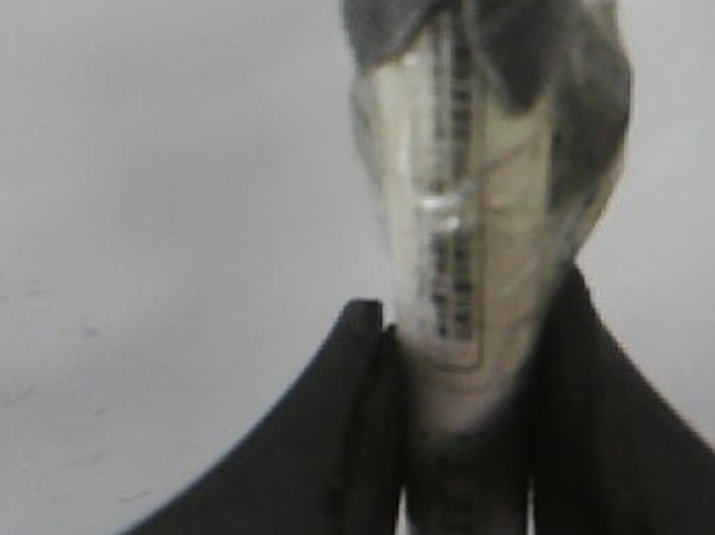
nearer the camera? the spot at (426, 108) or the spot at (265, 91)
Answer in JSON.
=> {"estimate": "spot at (426, 108)"}
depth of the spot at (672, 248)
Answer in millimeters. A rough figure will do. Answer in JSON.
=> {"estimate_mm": 284}
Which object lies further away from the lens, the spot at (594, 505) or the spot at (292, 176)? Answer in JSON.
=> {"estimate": "spot at (292, 176)"}
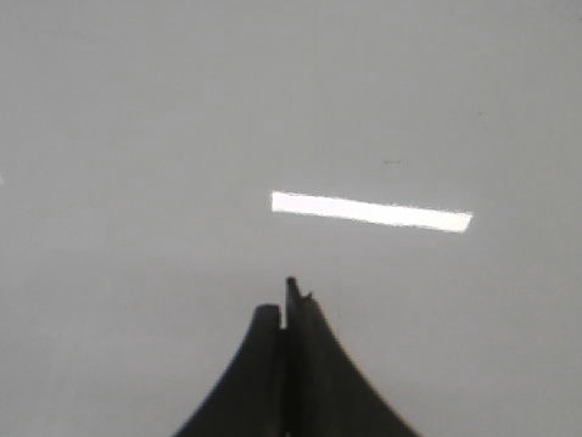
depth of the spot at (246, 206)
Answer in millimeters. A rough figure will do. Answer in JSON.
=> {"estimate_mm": 327}
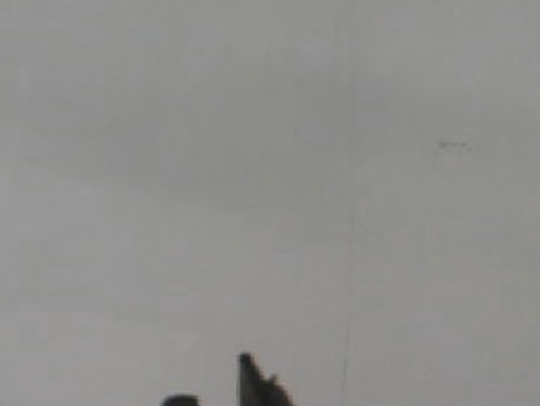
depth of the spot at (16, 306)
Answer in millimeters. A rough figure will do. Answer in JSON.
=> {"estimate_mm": 337}
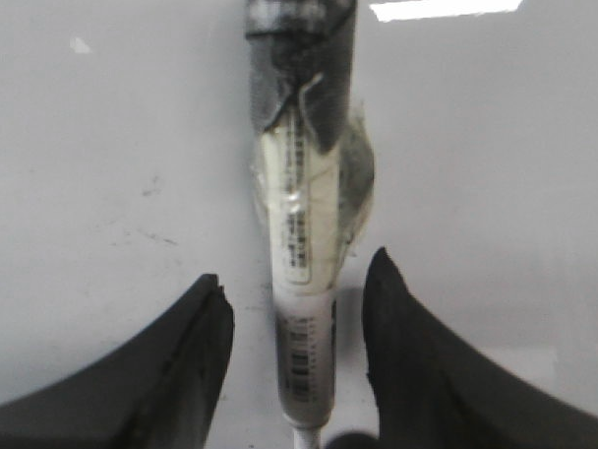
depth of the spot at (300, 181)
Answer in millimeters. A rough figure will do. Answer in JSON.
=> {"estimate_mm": 98}
